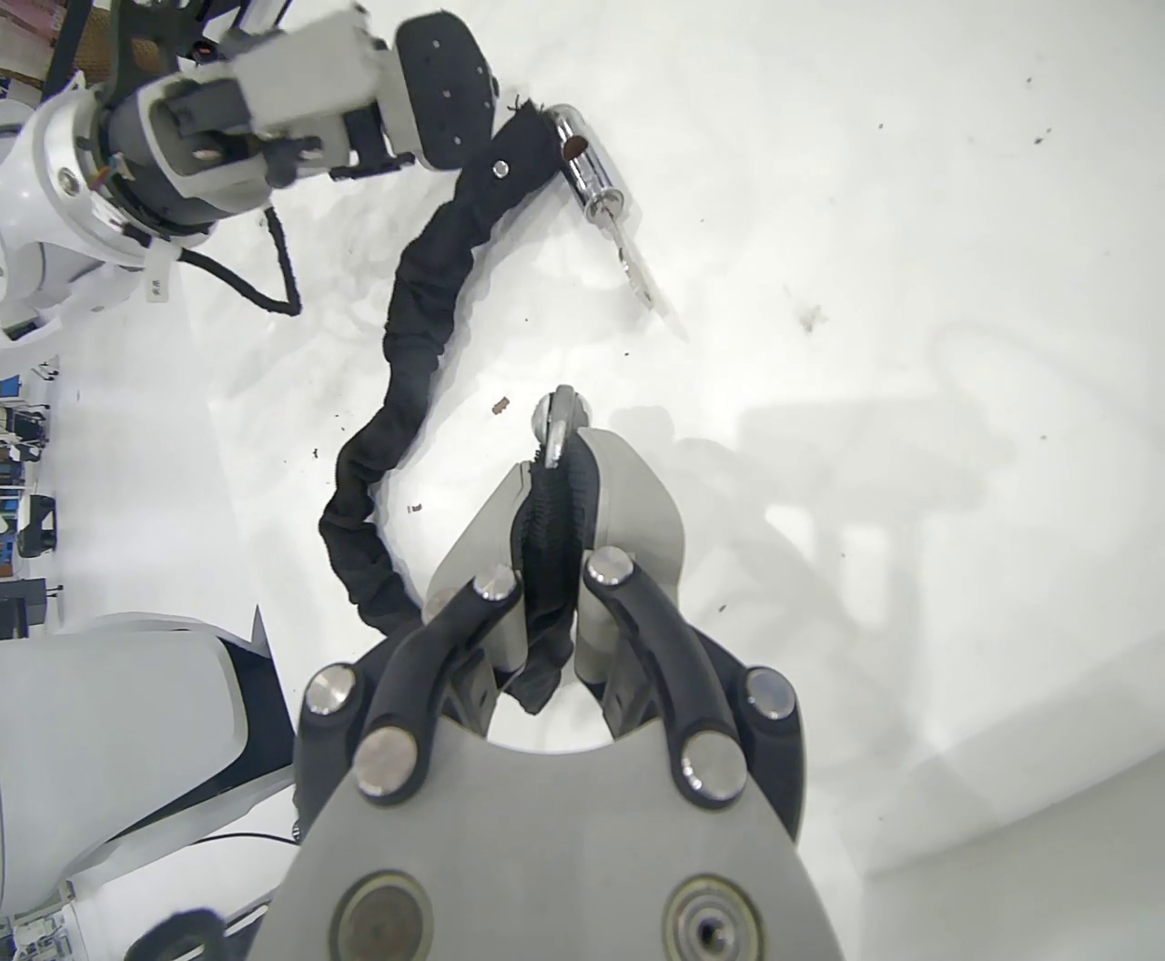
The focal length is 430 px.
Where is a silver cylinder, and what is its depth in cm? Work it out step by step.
Position in the image: (584, 168)
Opposite edges: (564, 173), (603, 153)
Size in the image = √((603 - 564)² + (173 - 153)²) = 44 px
Real size ≈ 1.8 cm
Distance from the camera = focal length × real size / size in the image = 430 × 1.8 / 44 = 17.6 cm
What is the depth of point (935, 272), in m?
0.119
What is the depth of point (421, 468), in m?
0.235
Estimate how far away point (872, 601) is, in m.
0.126
